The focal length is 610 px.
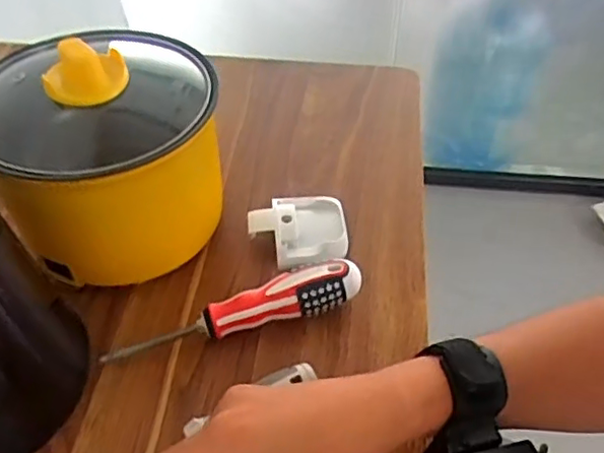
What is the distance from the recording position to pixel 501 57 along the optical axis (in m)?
1.407

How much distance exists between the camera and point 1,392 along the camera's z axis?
1.241 feet

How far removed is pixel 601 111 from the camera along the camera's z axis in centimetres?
141.8

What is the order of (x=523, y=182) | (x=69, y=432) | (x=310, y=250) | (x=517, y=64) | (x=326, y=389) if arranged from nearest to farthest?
(x=326, y=389)
(x=69, y=432)
(x=310, y=250)
(x=517, y=64)
(x=523, y=182)

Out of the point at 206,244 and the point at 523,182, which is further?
the point at 523,182

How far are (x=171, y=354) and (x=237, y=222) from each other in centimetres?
13.9

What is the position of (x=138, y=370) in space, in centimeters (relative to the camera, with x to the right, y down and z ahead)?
(-11.0, 9.7, 41.6)

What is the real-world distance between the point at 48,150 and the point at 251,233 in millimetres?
169

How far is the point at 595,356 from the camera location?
1.177 ft

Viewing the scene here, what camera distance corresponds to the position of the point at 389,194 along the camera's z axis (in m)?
0.544

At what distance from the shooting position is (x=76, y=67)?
414 millimetres

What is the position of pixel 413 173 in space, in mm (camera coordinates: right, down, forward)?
(106, -50, 575)

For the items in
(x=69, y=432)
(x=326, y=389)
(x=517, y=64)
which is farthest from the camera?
(x=517, y=64)

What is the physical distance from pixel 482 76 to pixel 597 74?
0.257 meters

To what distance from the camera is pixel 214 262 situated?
0.495 meters

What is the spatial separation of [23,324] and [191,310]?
0.379ft

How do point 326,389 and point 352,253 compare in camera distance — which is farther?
point 352,253

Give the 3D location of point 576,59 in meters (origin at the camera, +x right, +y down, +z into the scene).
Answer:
(0.582, -0.354, 1.283)

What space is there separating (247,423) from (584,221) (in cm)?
142.5

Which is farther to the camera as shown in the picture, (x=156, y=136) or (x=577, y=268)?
(x=577, y=268)

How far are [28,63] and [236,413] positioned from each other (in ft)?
0.961

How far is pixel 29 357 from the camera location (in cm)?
39.3

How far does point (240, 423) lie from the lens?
30.6 centimetres
